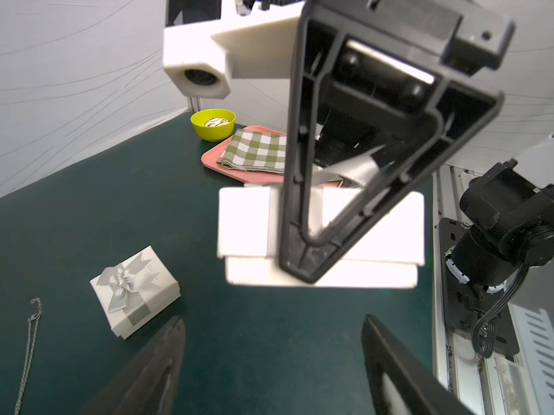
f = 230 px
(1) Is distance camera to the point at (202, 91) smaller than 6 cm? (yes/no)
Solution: no
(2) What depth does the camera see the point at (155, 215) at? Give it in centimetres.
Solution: 40.5
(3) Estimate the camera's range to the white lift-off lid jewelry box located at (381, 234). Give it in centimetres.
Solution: 8.3
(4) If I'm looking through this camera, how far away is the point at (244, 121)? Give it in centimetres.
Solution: 73.9
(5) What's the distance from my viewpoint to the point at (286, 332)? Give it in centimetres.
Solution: 27.7
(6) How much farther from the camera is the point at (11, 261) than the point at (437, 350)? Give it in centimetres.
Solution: 5.8
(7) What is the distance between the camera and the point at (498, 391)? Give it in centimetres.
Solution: 24.4
